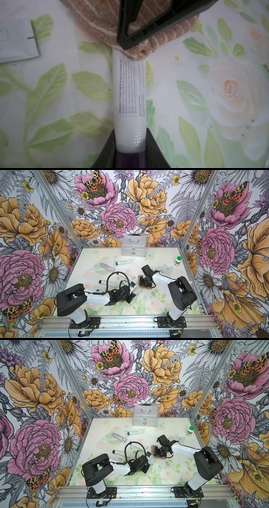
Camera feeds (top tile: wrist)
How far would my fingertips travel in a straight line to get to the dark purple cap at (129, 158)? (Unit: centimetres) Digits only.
2.6
